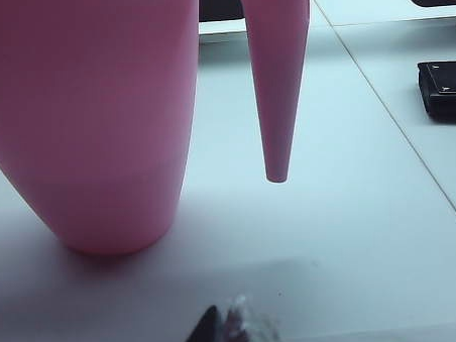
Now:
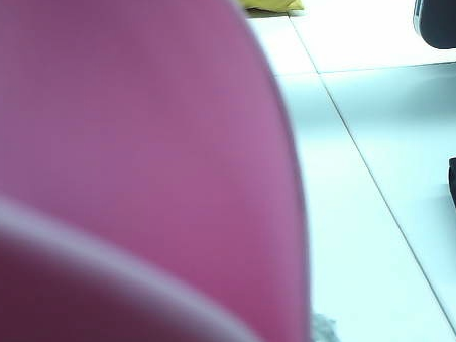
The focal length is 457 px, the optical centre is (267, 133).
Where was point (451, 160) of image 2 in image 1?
[419, 64]
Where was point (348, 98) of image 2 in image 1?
[353, 40]
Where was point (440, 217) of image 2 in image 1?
[410, 98]
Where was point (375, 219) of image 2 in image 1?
[368, 100]
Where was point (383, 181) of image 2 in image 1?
[375, 82]
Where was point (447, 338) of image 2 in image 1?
[405, 146]
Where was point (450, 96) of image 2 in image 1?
[429, 38]
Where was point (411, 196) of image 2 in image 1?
[392, 89]
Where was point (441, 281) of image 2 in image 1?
[406, 125]
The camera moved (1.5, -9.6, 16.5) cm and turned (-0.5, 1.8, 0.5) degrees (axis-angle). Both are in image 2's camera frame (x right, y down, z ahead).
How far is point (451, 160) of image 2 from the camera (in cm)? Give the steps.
Match in image 1: (419, 64)
Lens distortion: small
With the camera's turn undone = (419, 64) rotated by (0.5, -1.8, -0.5) degrees = (403, 59)
Shift in y = 59 − 160 = -101 px
Pixels from centre = 59 − 133 = -74 px
Depth = (focal length × move down − pixels from centre × move ahead) / shift = (457 × (-9.6) − (-74) × 16.5) / (-101) = (-4387.2 − (-1221)) / (-101) = -3166.2 / (-101) = 31.3 cm
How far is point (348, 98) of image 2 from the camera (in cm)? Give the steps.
Match in image 1: (353, 40)
Lens distortion: small
With the camera's turn undone = (353, 40) rotated by (0.5, -1.8, -0.5) degrees = (338, 36)
Shift in y = 36 − 98 = -62 px
Pixels from centre = 36 − 133 = -97 px
Depth = (focal length × move down − pixels from centre × move ahead) / shift = (457 × (-9.6) − (-97) × 16.5) / (-62) = (-4387.2 − (-1600.5)) / (-62) = -2786.7 / (-62) = 44.9 cm
